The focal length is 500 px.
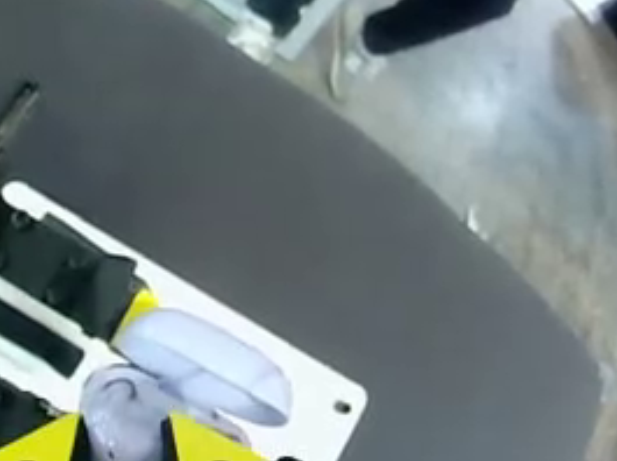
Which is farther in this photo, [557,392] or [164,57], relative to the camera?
[557,392]

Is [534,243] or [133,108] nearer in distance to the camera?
[133,108]

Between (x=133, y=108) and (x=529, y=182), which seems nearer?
(x=133, y=108)

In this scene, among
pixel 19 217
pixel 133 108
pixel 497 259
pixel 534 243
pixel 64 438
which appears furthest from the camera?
pixel 534 243

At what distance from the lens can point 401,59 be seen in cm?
140.0

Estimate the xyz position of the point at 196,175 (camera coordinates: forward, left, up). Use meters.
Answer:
(0.328, 0.075, 0.037)

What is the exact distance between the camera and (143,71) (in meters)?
0.325

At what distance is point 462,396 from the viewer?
15.68 inches

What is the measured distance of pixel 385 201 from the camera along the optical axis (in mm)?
395

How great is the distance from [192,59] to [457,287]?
0.931 ft

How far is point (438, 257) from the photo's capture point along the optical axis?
0.410 meters

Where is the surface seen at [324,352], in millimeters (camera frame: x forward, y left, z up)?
(346, -14, -86)

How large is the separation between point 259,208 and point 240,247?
3.2 centimetres

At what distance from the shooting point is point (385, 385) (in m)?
0.365

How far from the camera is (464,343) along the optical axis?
40.8 centimetres

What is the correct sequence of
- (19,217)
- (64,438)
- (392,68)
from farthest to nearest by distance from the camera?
(392,68) → (19,217) → (64,438)

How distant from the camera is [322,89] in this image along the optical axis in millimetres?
1258

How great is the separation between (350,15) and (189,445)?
134.9 cm

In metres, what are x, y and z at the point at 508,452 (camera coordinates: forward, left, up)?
(0.416, -0.209, -0.203)

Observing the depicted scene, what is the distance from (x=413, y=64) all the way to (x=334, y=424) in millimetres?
1289

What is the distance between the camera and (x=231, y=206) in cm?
33.5

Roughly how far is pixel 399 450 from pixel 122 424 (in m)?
0.314

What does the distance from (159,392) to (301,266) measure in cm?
24.3
